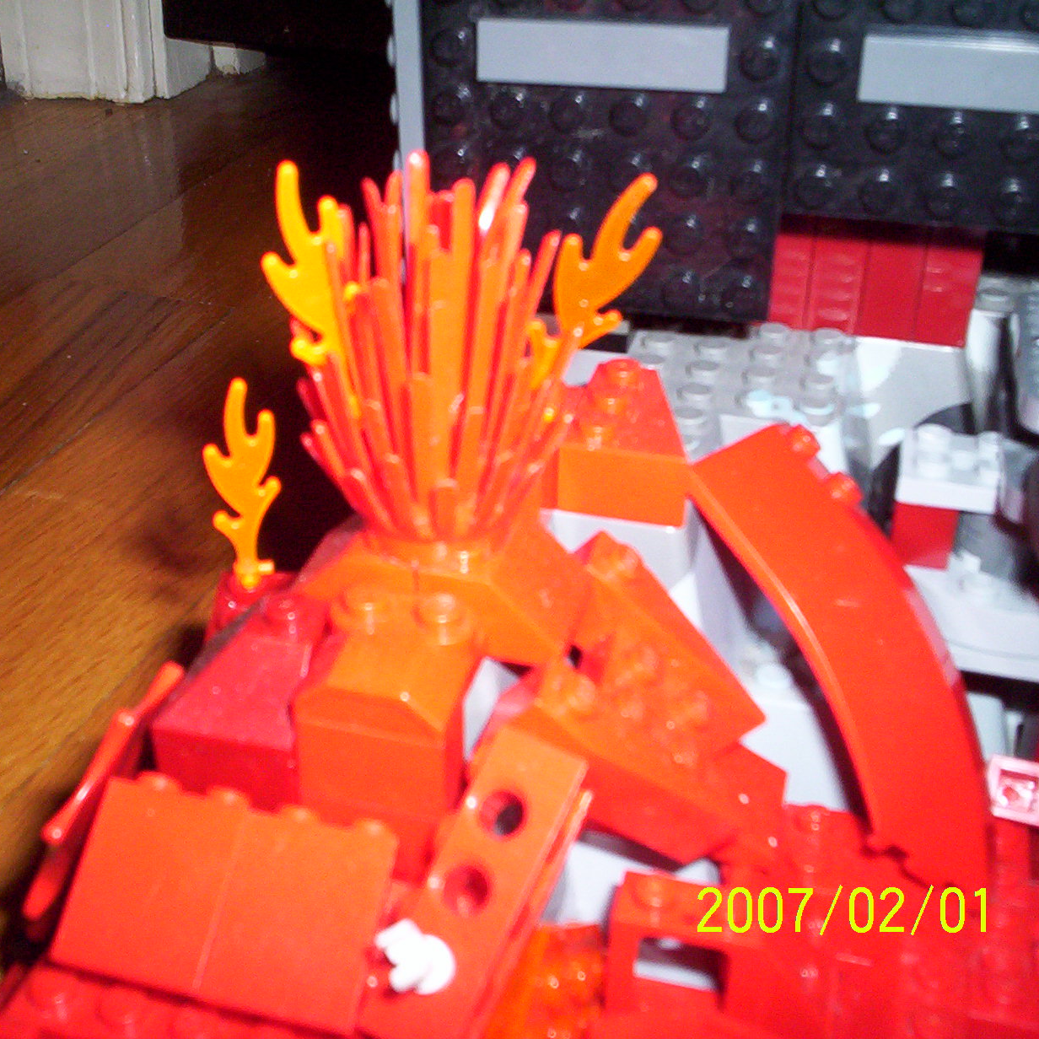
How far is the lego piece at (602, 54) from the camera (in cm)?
19.4
